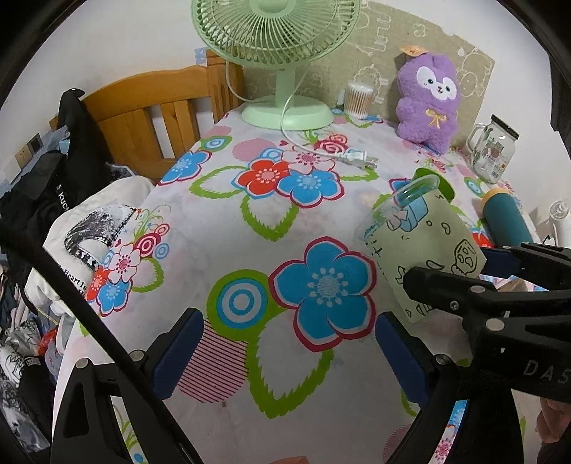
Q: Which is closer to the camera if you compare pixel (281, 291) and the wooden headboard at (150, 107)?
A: Pixel (281, 291), it seems.
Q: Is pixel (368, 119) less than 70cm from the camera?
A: Yes
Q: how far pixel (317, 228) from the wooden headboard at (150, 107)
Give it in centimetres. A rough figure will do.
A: Roughly 62cm in a straight line.
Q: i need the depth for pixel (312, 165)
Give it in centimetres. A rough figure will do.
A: Depth: 26cm.
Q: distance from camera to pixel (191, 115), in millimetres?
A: About 452mm.
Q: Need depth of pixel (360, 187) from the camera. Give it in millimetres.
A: Around 241mm.
